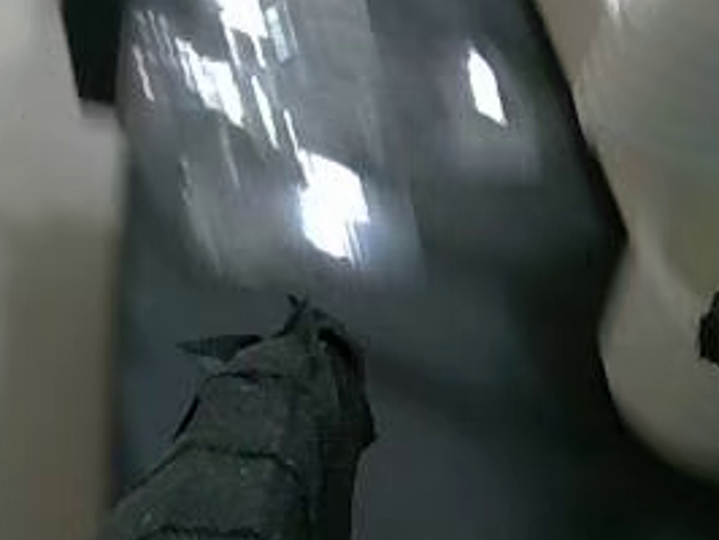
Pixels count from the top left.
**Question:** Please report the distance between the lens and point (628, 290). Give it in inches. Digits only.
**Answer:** 8.6

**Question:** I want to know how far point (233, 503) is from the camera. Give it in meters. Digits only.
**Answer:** 0.071

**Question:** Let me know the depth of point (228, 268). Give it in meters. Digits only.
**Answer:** 0.221

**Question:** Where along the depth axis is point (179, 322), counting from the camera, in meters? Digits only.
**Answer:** 0.210

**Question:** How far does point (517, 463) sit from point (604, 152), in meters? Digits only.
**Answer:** 0.091

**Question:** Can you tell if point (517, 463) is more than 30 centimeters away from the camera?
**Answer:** No.

